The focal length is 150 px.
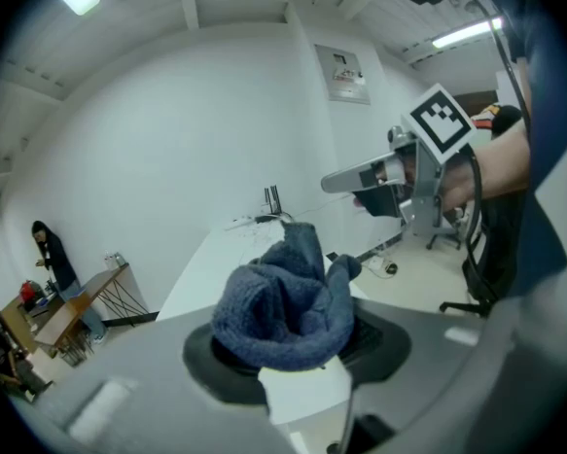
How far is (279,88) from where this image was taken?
913mm

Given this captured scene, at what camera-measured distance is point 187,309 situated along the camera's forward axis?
0.37 m

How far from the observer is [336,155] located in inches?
39.44

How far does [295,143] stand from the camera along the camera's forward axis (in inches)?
43.15

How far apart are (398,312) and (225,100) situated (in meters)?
1.38

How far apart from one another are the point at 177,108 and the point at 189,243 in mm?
1074

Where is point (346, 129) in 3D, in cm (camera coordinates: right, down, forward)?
(49.4, -76.8, 96.7)

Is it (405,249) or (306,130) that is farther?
(405,249)

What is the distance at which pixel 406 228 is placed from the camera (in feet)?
4.84

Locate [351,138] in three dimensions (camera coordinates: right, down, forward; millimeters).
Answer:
(540, -709, 995)

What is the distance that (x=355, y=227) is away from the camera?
3.998ft

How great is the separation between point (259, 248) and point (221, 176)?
718 millimetres

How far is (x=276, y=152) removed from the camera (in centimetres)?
108.6

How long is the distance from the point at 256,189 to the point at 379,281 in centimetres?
128.9

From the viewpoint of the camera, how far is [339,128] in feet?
3.13

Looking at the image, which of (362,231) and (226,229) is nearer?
(226,229)
